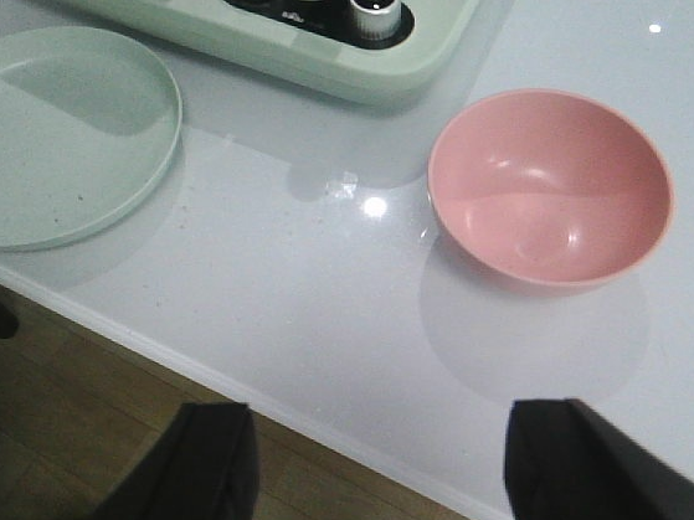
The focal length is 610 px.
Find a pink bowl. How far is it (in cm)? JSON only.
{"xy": [551, 190], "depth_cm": 38.6}
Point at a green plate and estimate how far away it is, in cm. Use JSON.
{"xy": [77, 104], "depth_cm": 43.0}
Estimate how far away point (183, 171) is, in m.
0.410
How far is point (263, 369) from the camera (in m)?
0.349
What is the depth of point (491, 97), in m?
0.364
